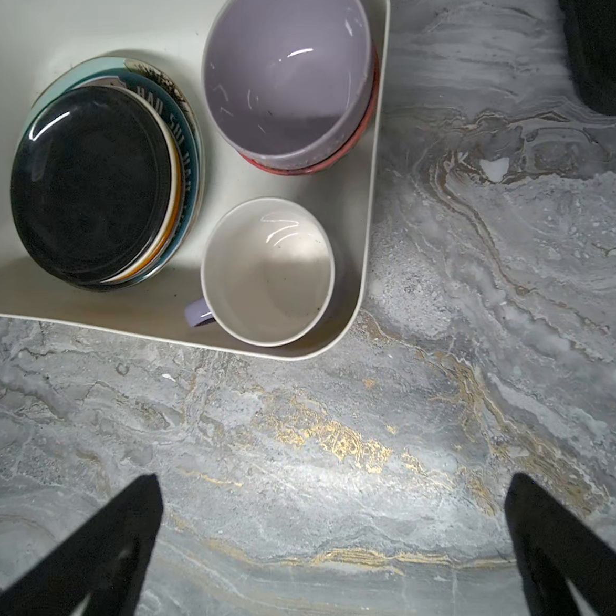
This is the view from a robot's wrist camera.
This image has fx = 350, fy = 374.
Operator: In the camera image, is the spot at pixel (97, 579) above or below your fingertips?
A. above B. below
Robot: B
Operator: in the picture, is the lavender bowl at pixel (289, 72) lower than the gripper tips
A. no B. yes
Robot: A
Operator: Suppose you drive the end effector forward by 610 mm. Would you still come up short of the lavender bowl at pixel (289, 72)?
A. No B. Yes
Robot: A
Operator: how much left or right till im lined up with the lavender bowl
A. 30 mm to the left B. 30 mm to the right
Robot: A
